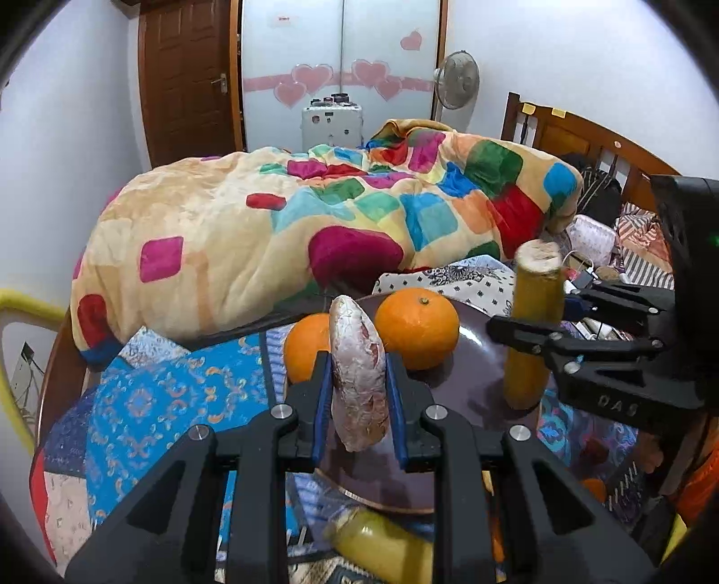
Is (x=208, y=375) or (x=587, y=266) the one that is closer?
(x=208, y=375)

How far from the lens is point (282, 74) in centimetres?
137.4

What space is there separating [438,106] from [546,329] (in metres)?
2.07

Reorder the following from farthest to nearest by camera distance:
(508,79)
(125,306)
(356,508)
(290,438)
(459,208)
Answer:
(508,79) → (459,208) → (125,306) → (356,508) → (290,438)

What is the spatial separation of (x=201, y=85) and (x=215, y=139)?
54.7 cm

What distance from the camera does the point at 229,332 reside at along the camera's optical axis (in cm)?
38.7

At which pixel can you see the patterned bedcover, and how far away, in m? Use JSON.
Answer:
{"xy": [148, 404], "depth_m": 0.176}

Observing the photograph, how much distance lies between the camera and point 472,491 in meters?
0.05

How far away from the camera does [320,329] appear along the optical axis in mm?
183

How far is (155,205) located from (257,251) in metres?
0.29

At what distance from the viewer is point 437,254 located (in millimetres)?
493

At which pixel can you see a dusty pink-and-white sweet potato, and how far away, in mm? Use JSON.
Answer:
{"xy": [360, 378], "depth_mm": 108}

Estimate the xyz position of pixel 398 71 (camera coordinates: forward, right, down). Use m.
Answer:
(1.557, 0.280, -1.611)

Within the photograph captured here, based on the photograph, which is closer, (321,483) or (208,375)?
(321,483)

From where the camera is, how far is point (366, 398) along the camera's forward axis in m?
0.11

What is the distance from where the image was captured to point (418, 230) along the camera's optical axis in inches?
20.30

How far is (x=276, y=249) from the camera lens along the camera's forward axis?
0.39m

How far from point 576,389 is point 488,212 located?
53.7 cm

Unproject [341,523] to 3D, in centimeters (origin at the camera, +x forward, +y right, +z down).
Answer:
(10.9, -1.0, 12.6)
